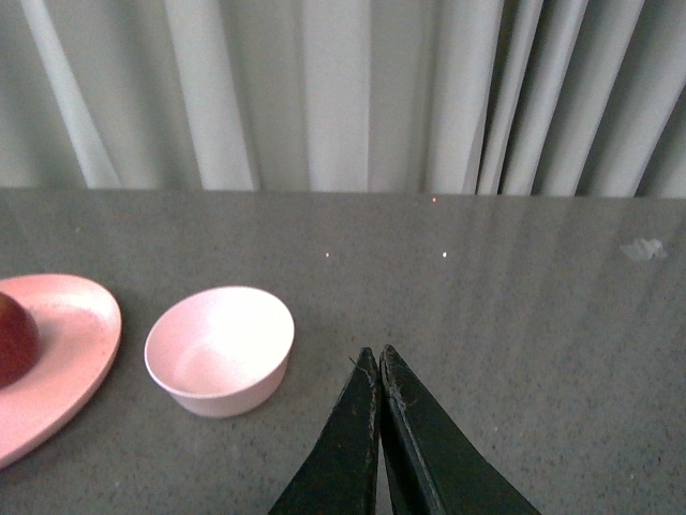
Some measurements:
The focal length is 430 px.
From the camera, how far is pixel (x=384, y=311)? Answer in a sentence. Looking through the camera, pixel (x=384, y=311) is about 0.441 m away.
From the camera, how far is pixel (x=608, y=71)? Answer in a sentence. Looking through the camera, pixel (x=608, y=71) is about 0.525 m away.
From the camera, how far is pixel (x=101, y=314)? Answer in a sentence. Looking through the camera, pixel (x=101, y=314) is about 0.418 m away.
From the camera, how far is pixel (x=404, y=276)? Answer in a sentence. Looking through the camera, pixel (x=404, y=276) is about 0.492 m away.
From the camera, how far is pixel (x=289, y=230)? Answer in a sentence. Looking through the camera, pixel (x=289, y=230) is about 0.578 m away.
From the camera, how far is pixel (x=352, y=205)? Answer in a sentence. Looking through the camera, pixel (x=352, y=205) is about 0.641 m away.
